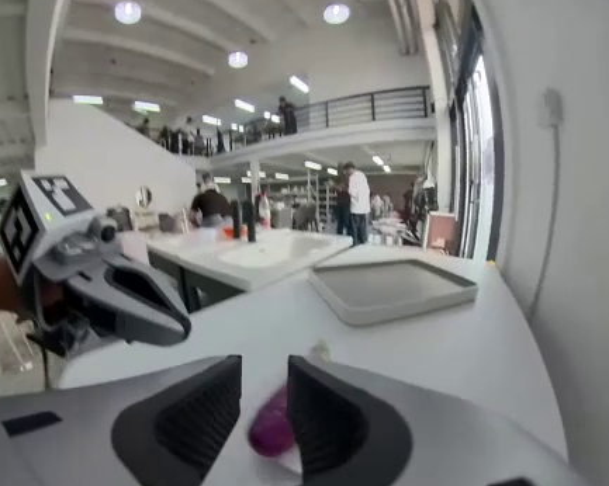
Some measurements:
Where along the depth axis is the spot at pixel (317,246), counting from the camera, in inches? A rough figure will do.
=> Around 38 inches
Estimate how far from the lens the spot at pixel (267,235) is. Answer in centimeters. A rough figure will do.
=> Around 114 centimeters
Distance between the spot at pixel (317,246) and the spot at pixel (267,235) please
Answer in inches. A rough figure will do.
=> Around 13 inches
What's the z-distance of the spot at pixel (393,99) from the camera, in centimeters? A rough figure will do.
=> Around 452 centimeters
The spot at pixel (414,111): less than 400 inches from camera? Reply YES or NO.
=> YES
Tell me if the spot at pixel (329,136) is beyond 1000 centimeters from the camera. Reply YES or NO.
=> NO
